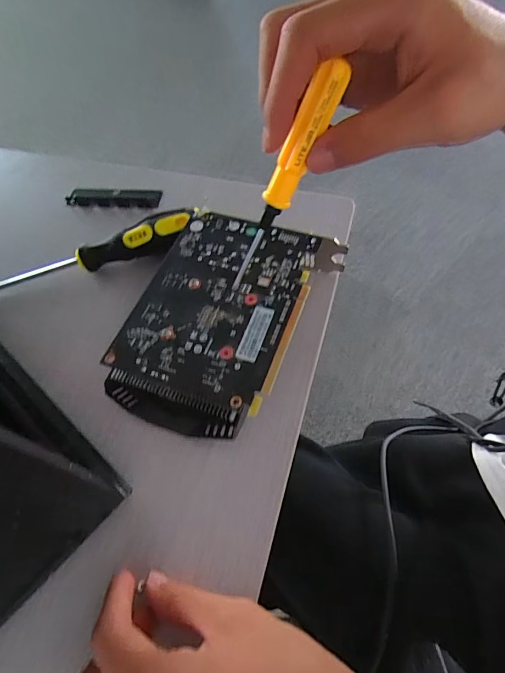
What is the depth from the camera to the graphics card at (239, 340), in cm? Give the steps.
Edge pixels: (276, 226), (156, 425)
True size parallel to the image plane ~ 16.9 cm
Size in the image = sqrt((276 - 156)**2 + (425 - 226)**2) = 232 px
Focal length ~ 390 px
Depth = focal length * true size / size in the image = 390 * 16.9 / 232 = 28.4 cm
